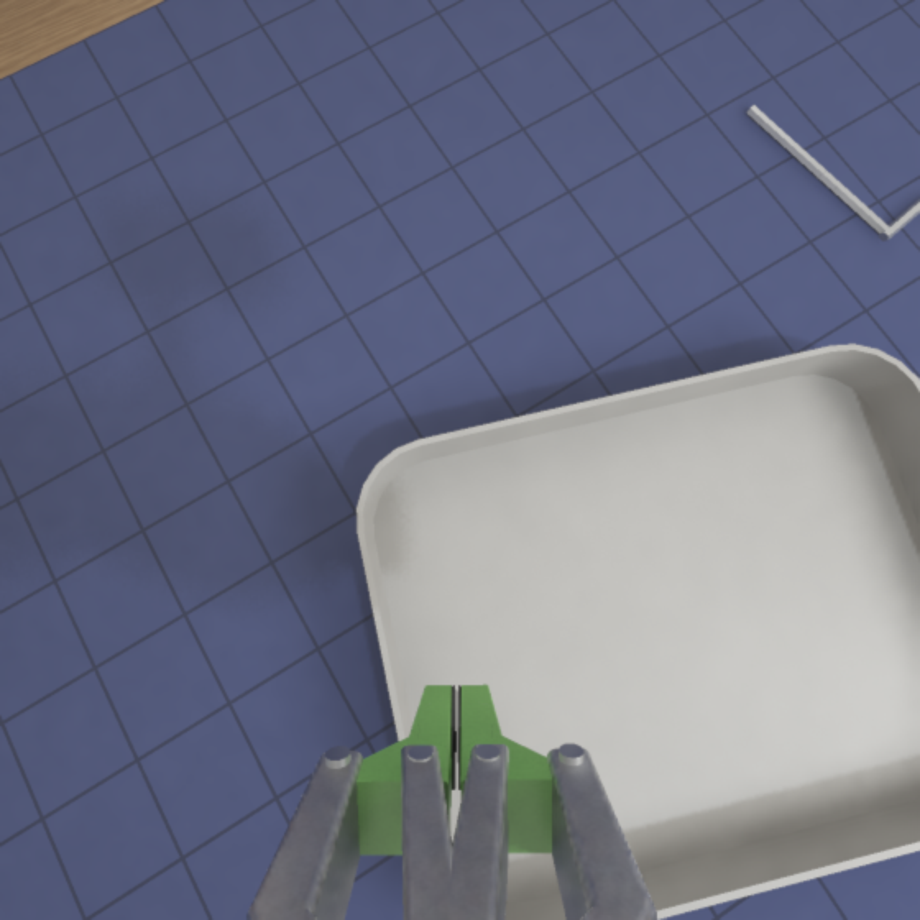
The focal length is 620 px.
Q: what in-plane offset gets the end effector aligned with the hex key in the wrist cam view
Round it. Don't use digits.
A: right: sixteen centimetres, then up: sixteen centimetres
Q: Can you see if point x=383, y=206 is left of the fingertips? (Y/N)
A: Y
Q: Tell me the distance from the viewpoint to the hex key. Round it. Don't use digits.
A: twenty-seven centimetres
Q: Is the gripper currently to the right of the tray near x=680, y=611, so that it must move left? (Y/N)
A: N
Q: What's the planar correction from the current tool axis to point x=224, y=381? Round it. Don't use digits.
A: left: ten centimetres, then up: eight centimetres
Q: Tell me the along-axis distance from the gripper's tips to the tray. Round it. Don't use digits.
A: nine centimetres
